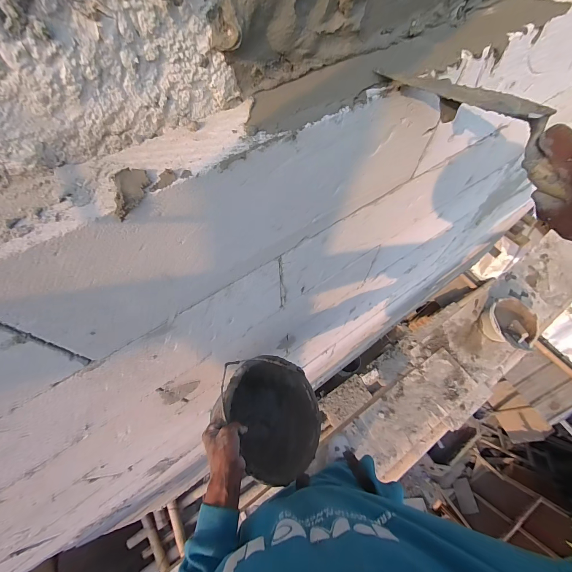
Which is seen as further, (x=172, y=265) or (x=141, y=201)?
(x=172, y=265)

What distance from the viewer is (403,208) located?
24.07 inches

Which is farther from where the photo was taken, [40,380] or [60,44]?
[40,380]

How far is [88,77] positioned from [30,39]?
0.04 m

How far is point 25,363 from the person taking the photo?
0.986ft

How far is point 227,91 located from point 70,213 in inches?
7.74

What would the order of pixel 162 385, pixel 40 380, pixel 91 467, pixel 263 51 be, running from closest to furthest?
pixel 263 51 → pixel 40 380 → pixel 162 385 → pixel 91 467

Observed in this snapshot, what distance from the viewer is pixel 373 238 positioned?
665mm

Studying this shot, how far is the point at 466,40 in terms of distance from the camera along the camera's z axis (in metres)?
0.38

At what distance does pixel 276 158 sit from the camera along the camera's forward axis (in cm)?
30.0

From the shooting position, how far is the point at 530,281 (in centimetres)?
159.5

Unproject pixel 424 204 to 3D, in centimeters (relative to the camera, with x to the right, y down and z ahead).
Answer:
(33.7, -19.8, 68.6)

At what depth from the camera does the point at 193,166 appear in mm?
263

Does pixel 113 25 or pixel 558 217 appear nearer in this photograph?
pixel 113 25

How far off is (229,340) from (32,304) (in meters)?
0.36

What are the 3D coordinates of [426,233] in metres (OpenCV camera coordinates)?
(0.441, -0.164, 0.888)

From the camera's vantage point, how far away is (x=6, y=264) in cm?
21.8

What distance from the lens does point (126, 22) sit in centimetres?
21.9

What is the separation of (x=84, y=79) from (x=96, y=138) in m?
0.05

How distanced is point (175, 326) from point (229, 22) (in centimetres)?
36.0

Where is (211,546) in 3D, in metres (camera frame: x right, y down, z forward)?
(-0.100, 0.352, 0.382)

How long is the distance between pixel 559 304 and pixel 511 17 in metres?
1.73

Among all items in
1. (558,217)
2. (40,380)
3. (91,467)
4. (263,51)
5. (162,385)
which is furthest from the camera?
(91,467)
